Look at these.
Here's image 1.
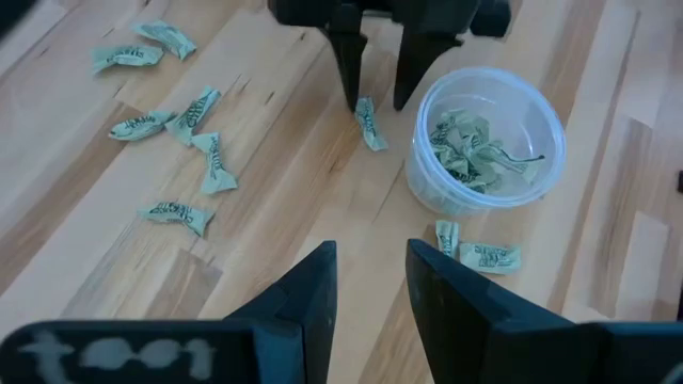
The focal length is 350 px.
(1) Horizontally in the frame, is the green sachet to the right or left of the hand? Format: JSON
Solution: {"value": "left"}
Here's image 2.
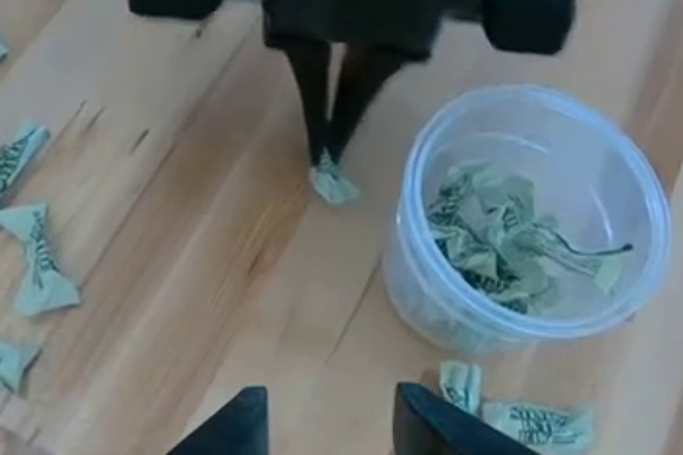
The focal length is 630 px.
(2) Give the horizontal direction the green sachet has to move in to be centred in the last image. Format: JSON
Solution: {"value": "right"}
